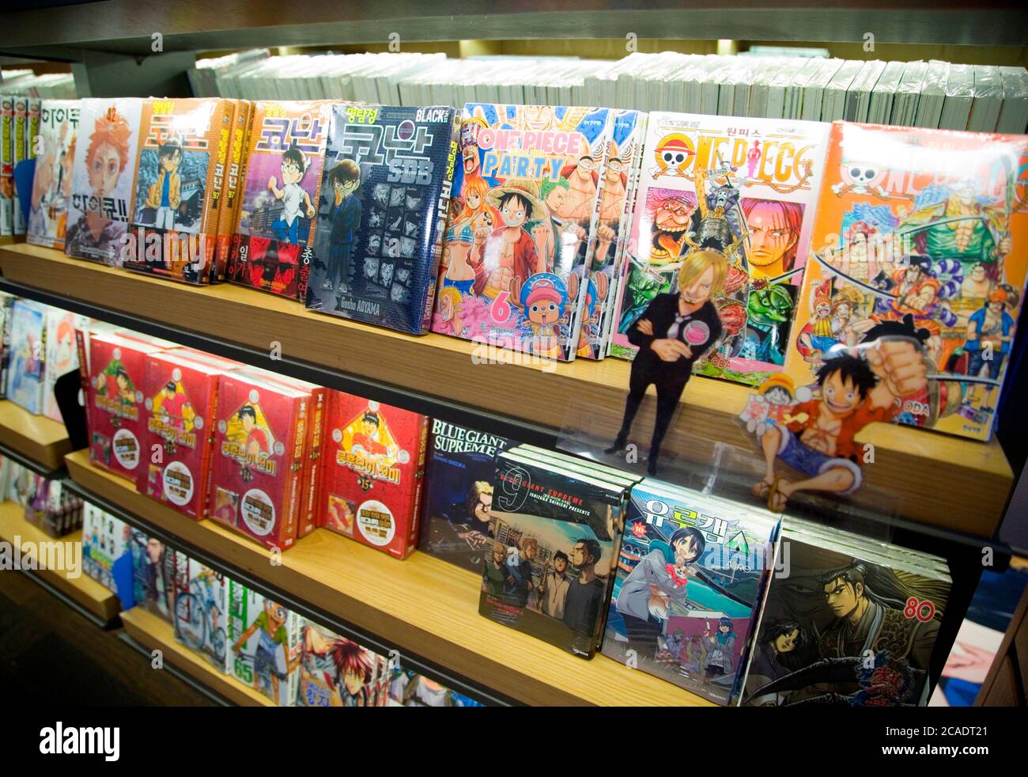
Question: Can you tell whether the blue manga cover at <383, 214> is broader than 14 cm? Answer yes or no.
Answer: no

Question: Distance of the blue manga cover at <383, 214> from the lens? I need it in centimetres. Just the number.
Answer: 64.5

Question: Judging by the image, how wide do you think the manga book at <731, 220> is? I need it in centimetres. Just the number.
Answer: 12.1

Question: i need the depth for the manga book at <731, 220>
I need it in centimetres. Just the number.
Answer: 54.1

Question: What's your best estimate of how long the blue manga cover at <383, 214> is? I need it in centimetres. Just the number.
Answer: 17.7

Question: Please estimate the real-world length of the manga book at <731, 220>, taking its longest visible dimension. I need it in centimetres. Just the number.
Answer: 17.6

Question: How much distance lies between the manga book at <731, 220> and the blue manga cover at <383, 214>, point to point? I need it in centimetres. Just the number.
Answer: 27.6

